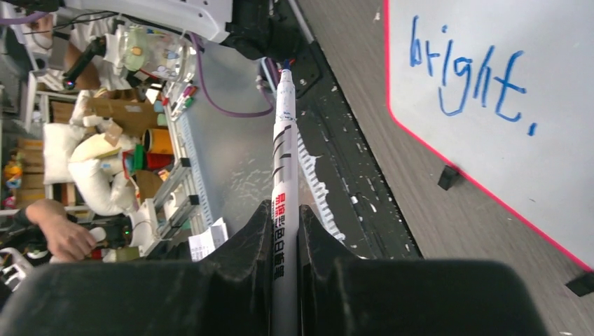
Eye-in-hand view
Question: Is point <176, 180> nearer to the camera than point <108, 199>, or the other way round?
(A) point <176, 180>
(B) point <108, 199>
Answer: (A) point <176, 180>

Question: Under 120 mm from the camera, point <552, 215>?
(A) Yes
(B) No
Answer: (B) No

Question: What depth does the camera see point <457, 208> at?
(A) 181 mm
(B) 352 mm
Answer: (B) 352 mm

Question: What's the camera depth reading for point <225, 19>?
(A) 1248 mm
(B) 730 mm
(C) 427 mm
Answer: (C) 427 mm

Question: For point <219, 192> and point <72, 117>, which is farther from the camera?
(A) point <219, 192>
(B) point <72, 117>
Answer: (B) point <72, 117>

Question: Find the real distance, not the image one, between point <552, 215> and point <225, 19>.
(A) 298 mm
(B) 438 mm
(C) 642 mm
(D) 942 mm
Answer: (B) 438 mm

